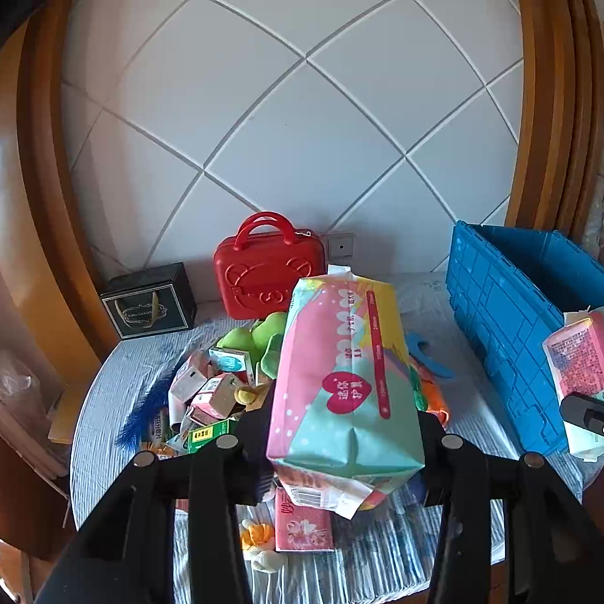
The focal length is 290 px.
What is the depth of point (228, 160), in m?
0.666
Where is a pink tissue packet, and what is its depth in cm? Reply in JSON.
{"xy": [305, 526], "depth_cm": 35.7}
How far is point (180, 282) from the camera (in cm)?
73.7
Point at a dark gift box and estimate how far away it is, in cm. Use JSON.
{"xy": [151, 302], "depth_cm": 69.8}
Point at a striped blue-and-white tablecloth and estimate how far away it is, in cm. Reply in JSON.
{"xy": [114, 372], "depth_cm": 64.1}
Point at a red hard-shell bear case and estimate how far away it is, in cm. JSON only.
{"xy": [268, 270], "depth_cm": 71.5}
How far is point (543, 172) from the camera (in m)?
0.743
